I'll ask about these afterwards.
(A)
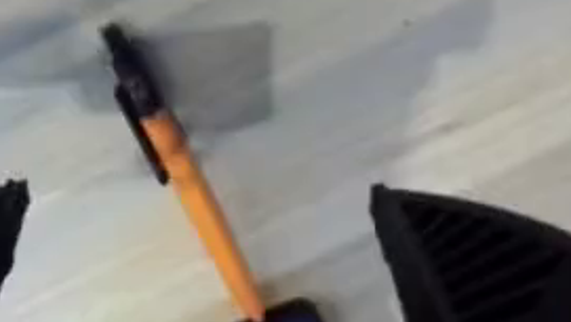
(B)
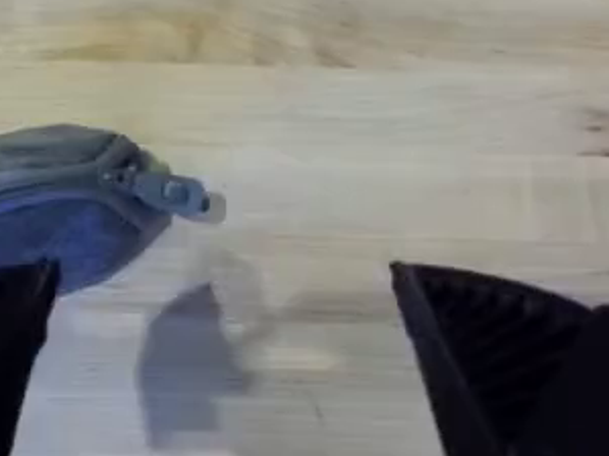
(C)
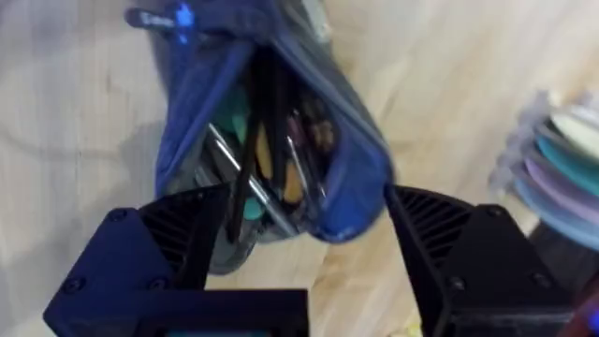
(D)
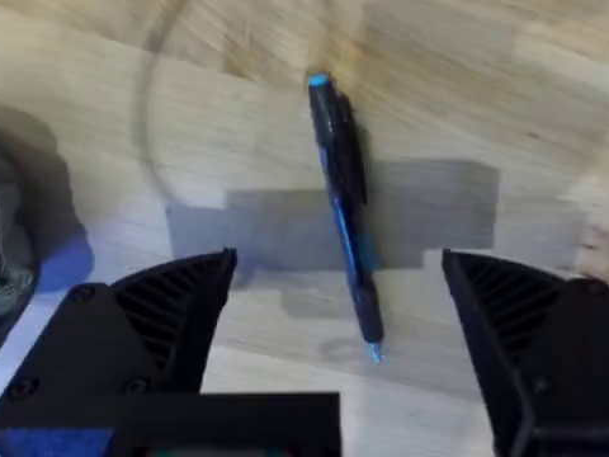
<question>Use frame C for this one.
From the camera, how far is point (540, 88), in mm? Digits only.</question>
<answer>337</answer>
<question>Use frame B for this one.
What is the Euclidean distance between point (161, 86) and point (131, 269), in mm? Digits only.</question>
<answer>102</answer>
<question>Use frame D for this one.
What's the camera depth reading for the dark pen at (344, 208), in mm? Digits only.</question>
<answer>201</answer>
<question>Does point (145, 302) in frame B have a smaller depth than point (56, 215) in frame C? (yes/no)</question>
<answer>No</answer>
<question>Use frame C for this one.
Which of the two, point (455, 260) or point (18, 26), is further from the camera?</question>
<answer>point (18, 26)</answer>
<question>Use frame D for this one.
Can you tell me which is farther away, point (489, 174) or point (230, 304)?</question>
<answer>point (230, 304)</answer>
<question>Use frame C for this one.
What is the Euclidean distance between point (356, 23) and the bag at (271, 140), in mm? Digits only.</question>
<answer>105</answer>
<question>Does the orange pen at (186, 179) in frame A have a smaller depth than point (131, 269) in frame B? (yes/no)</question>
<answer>Yes</answer>
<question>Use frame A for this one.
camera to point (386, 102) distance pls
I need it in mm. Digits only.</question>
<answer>300</answer>
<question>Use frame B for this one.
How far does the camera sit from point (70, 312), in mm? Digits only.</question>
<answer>379</answer>
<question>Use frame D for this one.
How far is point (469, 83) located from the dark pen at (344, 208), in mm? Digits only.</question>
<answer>72</answer>
